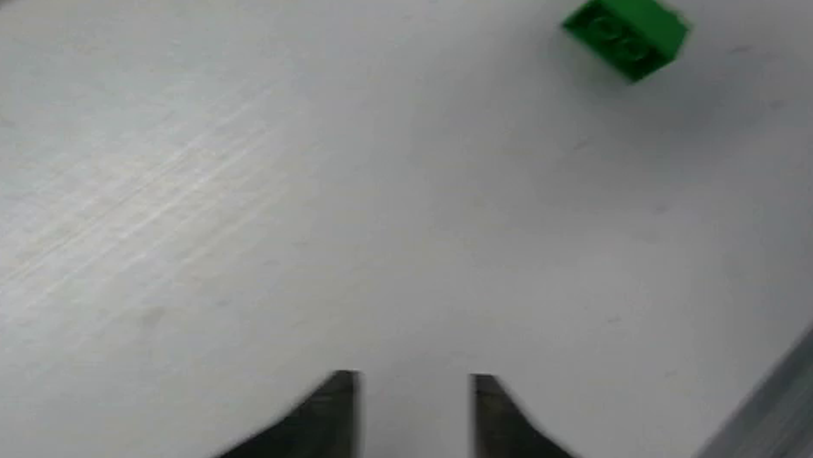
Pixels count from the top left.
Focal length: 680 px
What's the left-right separation from the fingertips to the green brick in cm? A rough figure will do. Reply in plain English.
Answer:
The lateral move that lines the hand up with the green brick is 9 cm to the right.
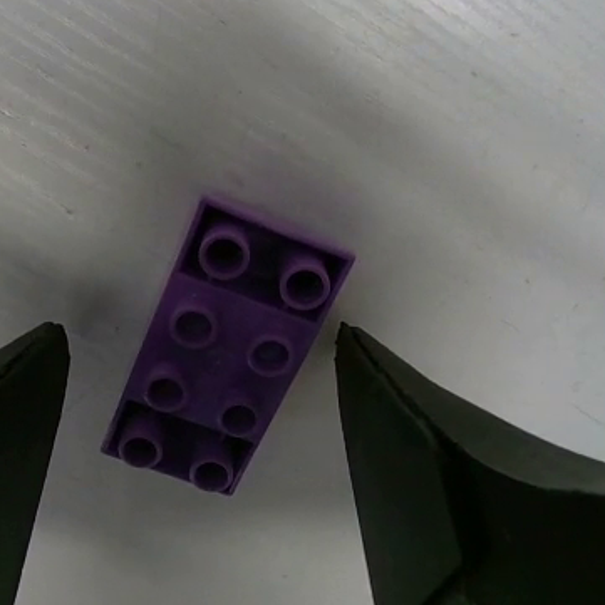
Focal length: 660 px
What's the left-right separation from the fingertips to the purple lego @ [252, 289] in cm? A rough figure will do. Reply in plain English.
Answer:
The lateral move that lines the hand up with the purple lego is 1 cm to the right.
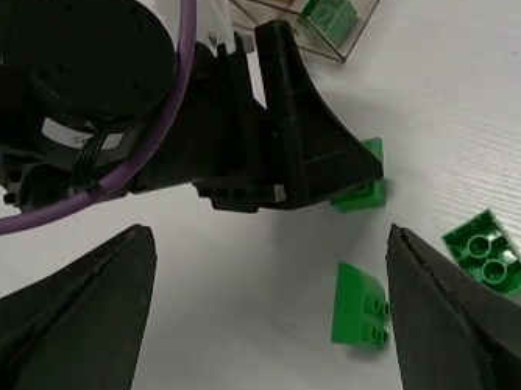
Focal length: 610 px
What's the left-right separation from the fingertips to the green brick @ [329, 11] in cm? A rough figure will do. Reply in plain English.
Answer:
The lateral move that lines the hand up with the green brick @ [329, 11] is 3 cm to the right.
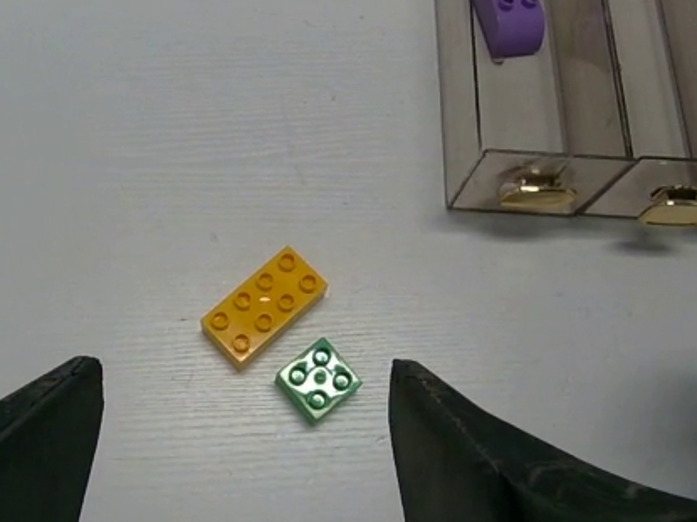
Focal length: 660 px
What's the left-right separation from the fingertips to the purple lego @ [508, 7] in cm? A rough figure will do. Reply in plain English.
Answer:
The lateral move that lines the hand up with the purple lego @ [508, 7] is 16 cm to the right.
